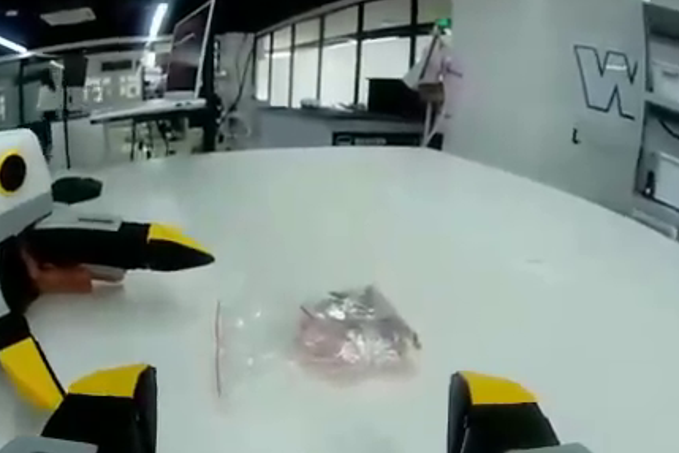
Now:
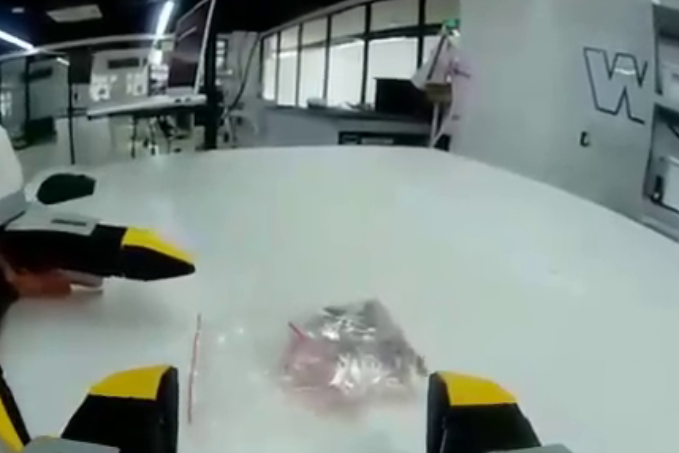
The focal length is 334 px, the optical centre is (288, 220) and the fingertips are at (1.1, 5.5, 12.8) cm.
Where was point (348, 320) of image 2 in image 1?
[351, 302]
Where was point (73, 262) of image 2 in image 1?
[98, 257]
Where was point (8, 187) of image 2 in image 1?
[40, 188]
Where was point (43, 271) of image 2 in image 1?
[68, 266]
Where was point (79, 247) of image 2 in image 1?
[106, 243]
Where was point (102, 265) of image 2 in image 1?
[127, 258]
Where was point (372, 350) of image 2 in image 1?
[373, 327]
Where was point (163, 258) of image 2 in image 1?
[187, 251]
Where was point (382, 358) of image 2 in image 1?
[382, 334]
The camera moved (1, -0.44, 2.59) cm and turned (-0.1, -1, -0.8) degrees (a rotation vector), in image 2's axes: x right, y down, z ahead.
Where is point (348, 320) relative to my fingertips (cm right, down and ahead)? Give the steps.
In image 1: (351, 302)
Lens distortion: too large to triangulate
Depth ~ 19.2 cm
Right of the camera ~ 3.6 cm
Down from the camera ~ 6.0 cm
Offset = (right, down, depth) - fingertips = (3.6, 6.0, 19.2) - (1.1, 5.5, 12.8) = (2.5, 0.5, 6.4) cm
If I closed now, would that point be between the fingertips? no
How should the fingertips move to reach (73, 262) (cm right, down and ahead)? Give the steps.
In image 1: (98, 257)
Lens distortion: too large to triangulate
Depth ~ 17.8 cm
Right of the camera ~ -13.6 cm
Down from the camera ~ 2.6 cm
Offset = (right, down, depth) - fingertips = (-13.6, 2.6, 17.8) - (1.1, 5.5, 12.8) = (-14.7, -2.9, 5.0) cm
If I closed now, would that point be between the fingertips? no
